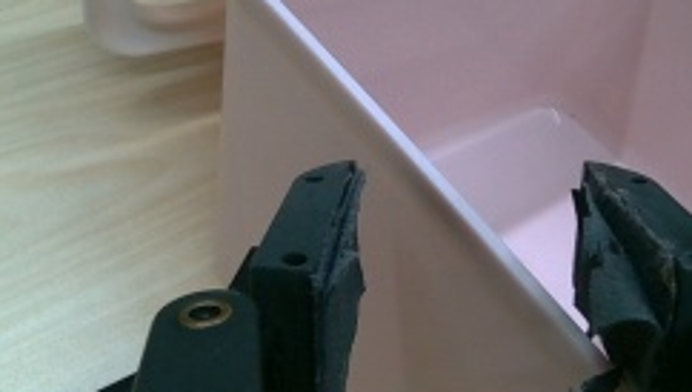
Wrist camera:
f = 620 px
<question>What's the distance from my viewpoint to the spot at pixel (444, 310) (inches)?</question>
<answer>Approximately 4.0 inches.</answer>
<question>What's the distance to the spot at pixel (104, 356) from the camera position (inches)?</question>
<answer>Approximately 8.0 inches.</answer>
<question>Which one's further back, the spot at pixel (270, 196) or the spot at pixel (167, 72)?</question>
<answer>The spot at pixel (167, 72).</answer>
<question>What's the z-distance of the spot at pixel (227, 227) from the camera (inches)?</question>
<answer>Approximately 8.2 inches.</answer>
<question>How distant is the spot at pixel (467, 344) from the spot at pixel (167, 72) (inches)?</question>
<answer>Approximately 8.9 inches.</answer>
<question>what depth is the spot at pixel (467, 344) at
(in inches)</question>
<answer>Approximately 3.9 inches.</answer>
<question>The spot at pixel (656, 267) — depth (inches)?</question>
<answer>Approximately 2.9 inches.</answer>
